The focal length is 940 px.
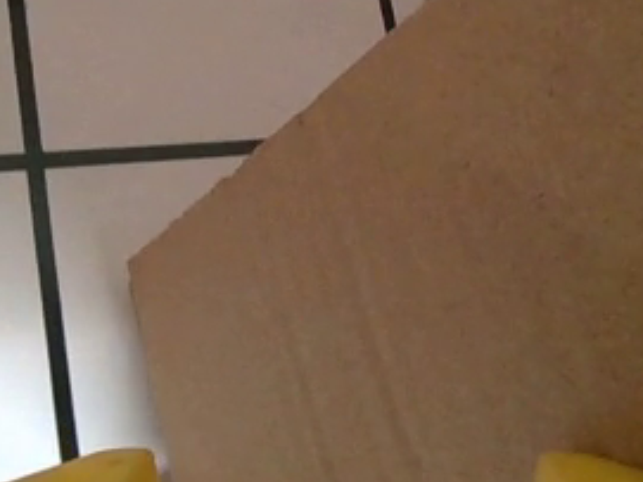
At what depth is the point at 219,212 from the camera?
158 mm

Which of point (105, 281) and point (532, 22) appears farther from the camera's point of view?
point (105, 281)

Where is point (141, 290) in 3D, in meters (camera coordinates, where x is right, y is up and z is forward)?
(-0.038, -0.010, 0.200)

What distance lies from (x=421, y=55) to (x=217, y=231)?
0.215ft

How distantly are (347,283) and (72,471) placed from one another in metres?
0.050

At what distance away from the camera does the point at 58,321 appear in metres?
0.203

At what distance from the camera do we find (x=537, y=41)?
0.294ft

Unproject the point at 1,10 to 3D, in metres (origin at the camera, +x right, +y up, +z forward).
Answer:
(-0.073, 0.053, 0.211)

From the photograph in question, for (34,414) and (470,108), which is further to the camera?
(34,414)

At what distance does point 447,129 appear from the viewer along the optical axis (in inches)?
4.07

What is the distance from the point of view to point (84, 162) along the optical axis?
21.2cm

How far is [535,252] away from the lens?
0.313 feet

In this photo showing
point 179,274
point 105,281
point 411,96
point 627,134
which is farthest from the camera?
point 105,281

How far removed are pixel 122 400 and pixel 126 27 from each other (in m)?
0.087

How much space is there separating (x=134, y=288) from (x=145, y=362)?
1.6 cm

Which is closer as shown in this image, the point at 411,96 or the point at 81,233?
the point at 411,96

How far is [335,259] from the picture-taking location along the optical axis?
0.128 metres

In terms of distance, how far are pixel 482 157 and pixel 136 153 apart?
5.25 inches

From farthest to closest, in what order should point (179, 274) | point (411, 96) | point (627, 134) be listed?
point (179, 274) > point (411, 96) > point (627, 134)

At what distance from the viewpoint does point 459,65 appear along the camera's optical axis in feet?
0.328

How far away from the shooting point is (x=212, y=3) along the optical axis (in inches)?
9.21

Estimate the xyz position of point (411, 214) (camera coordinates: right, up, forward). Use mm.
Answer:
(11, 3, 112)
